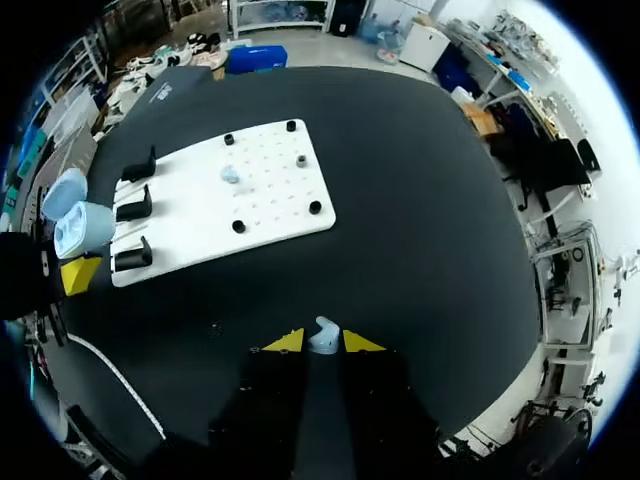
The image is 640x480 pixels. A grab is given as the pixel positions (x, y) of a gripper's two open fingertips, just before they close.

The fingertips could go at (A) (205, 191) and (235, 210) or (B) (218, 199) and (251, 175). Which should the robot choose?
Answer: B

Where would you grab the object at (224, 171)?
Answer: [[218, 193], [248, 176]]

